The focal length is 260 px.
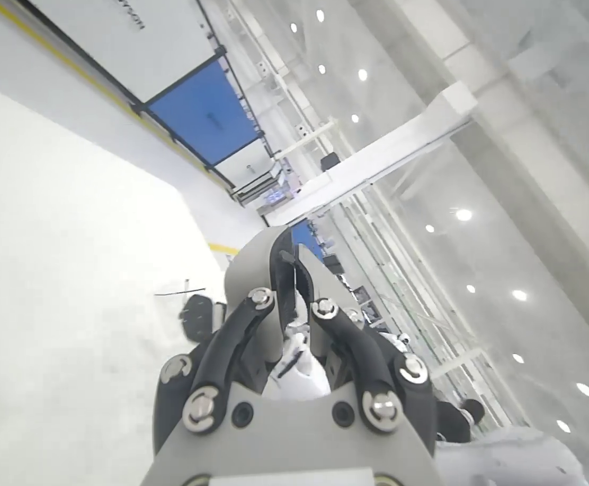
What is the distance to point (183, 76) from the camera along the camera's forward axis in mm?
2122

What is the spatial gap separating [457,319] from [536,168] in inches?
121.07

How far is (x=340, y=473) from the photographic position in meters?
0.048

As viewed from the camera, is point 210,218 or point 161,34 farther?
point 210,218

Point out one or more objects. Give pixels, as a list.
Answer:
- strip [294, 272]

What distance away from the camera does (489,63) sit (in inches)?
91.45

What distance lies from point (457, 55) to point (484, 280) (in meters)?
2.890

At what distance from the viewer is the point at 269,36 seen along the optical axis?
4.418 metres

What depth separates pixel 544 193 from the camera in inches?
87.66

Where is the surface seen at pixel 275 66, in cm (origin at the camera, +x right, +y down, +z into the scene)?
(-34.6, -323.1, 442.9)

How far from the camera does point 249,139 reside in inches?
130.67

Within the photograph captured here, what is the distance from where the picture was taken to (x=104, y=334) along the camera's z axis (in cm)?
31.4

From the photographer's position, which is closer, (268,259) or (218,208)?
(268,259)

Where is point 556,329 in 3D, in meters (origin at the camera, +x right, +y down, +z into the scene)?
(3.155, 1.040, 2.836)

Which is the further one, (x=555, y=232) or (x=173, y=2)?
(x=555, y=232)

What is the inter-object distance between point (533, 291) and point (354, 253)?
9.014 ft

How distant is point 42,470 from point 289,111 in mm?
5012

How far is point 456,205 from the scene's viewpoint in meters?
3.380
